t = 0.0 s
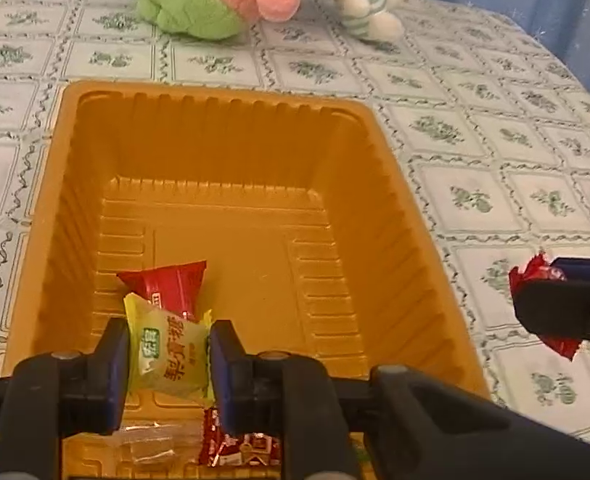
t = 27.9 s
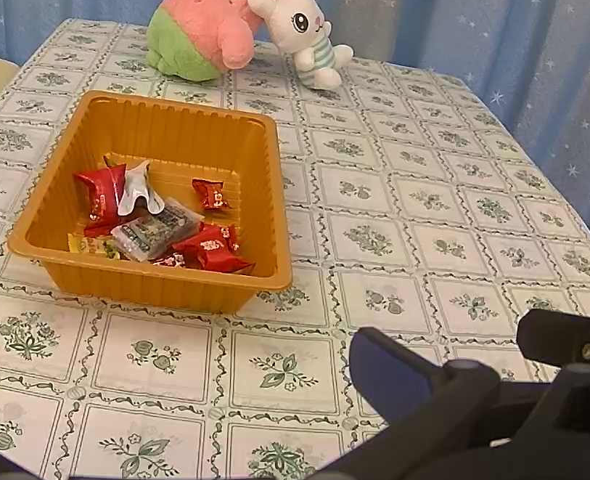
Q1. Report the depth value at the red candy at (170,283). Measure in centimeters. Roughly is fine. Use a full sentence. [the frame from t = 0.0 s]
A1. The red candy at (170,283) lies at roughly 28 cm from the camera.

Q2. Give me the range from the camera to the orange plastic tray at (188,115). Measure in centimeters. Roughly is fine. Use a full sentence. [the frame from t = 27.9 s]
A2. The distance from the camera to the orange plastic tray at (188,115) is 57 cm.

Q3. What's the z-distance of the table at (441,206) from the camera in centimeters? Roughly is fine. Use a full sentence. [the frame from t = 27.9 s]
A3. The distance between the camera and the table at (441,206) comes out to 66 cm.

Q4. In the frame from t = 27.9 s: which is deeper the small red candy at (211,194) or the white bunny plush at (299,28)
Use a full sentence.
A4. From the camera's viewpoint, the farther of the small red candy at (211,194) and the white bunny plush at (299,28) is the white bunny plush.

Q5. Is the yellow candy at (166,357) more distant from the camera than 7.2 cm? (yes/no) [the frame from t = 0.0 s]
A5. Yes.

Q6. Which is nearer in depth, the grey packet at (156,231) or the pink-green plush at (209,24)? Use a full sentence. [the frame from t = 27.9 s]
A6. Between the grey packet at (156,231) and the pink-green plush at (209,24), the one more in the foreground is the grey packet.

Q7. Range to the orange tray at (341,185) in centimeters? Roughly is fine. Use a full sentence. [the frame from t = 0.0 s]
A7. The z-distance from the camera to the orange tray at (341,185) is 38 cm.

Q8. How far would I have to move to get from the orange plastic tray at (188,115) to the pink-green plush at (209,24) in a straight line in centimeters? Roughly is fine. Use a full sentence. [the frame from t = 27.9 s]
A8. In the real scene, the orange plastic tray at (188,115) and the pink-green plush at (209,24) are separated by 20 cm, point to point.

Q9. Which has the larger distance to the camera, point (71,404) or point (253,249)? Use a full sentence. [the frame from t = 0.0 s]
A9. As for point (71,404) and point (253,249), the farther away is point (253,249).

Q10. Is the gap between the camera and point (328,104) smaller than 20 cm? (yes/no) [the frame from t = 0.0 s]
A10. No.

